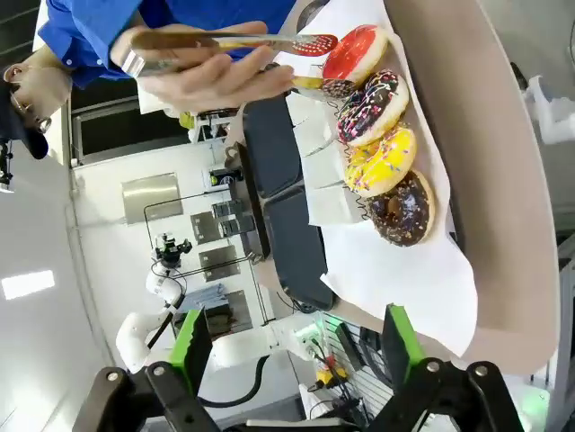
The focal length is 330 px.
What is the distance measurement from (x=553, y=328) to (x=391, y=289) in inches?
8.85

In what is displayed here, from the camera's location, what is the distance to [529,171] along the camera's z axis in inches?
9.30

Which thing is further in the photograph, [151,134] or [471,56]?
[151,134]

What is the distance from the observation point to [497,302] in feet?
0.976

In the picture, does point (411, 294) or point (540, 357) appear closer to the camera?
point (540, 357)

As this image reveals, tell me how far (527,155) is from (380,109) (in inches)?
6.28

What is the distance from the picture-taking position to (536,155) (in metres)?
0.224

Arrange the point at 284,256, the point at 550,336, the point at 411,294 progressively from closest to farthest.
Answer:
the point at 550,336, the point at 411,294, the point at 284,256

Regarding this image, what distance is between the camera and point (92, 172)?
266.1 centimetres

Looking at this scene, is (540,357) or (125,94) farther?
(125,94)

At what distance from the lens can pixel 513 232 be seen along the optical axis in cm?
26.7

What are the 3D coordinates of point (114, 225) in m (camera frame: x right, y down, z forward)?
(-1.517, -0.007, 2.700)

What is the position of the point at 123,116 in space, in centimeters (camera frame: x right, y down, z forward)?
(-156.8, -108.0, 285.3)

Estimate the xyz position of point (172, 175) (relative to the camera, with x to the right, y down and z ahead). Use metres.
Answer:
(-0.999, -0.465, 2.850)

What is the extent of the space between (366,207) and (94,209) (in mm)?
2897

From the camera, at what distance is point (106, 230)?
2683 millimetres

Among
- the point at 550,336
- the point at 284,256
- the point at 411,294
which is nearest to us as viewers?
the point at 550,336

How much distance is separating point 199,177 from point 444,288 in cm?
280.0

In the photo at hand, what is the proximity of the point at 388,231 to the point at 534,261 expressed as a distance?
17.2cm

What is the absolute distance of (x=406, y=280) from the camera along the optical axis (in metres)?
0.386

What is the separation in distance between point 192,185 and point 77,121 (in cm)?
142.2

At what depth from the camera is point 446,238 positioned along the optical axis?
312 mm

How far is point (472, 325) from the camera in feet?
0.941
